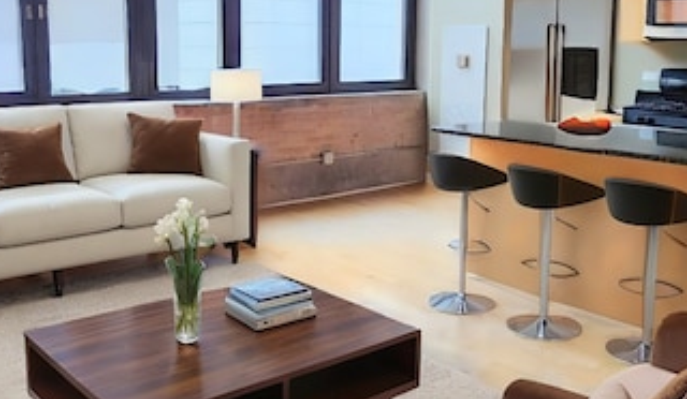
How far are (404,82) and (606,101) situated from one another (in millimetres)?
2133

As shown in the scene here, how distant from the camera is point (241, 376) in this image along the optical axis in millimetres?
2256

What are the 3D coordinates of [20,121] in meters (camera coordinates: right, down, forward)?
(-1.86, -0.46, 4.55)

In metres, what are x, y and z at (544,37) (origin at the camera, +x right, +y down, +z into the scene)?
(1.67, -1.35, 6.06)

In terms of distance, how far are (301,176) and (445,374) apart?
343 centimetres

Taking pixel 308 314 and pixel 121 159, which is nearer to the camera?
pixel 308 314

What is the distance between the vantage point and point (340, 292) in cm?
416

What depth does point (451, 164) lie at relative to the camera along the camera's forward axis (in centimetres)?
378

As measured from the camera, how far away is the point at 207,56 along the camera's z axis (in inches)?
236

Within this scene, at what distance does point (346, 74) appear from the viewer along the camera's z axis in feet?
22.6

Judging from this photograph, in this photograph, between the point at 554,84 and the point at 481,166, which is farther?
the point at 554,84

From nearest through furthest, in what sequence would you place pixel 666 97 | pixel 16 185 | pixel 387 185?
pixel 16 185, pixel 666 97, pixel 387 185

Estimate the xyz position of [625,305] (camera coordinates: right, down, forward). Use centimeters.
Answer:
(139, 52, 362)

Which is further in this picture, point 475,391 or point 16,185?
point 16,185

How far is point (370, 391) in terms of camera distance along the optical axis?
2531 mm

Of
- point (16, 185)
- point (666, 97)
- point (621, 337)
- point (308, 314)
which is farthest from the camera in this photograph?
point (666, 97)

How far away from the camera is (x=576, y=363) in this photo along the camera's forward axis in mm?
3228

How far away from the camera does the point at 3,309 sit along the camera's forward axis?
3952 mm

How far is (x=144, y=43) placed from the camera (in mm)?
5584

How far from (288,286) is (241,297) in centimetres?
17

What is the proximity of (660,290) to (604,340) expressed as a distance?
0.35 m

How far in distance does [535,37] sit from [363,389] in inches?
171

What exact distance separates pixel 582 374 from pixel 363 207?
3300 millimetres
